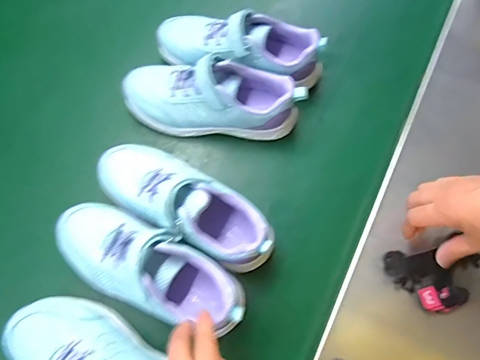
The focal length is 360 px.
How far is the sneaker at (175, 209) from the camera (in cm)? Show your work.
Edges: (102, 154), (271, 253)
Real size across the view ≈ 23.6 cm
Size in pixels = sqrt((271 - 102)^2 + (253 - 154)^2) = 196 px
Distance = focal length * real size / size in pixels = 360 * 23.6 / 196 = 43.3 cm
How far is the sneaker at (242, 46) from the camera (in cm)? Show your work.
Edges: (155, 35), (323, 66)
Real size across the view ≈ 24.2 cm
Size in pixels = sqrt((323 - 155)^2 + (66 - 35)^2) = 171 px
Distance = focal length * real size / size in pixels = 360 * 24.2 / 171 = 50.9 cm
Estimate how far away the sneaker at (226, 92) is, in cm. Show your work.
Edges: (122, 87), (308, 96)
Real size across the view ≈ 25.0 cm
Size in pixels = sqrt((308 - 122)^2 + (96 - 87)^2) = 186 px
Distance = focal length * real size / size in pixels = 360 * 25.0 / 186 = 48.4 cm
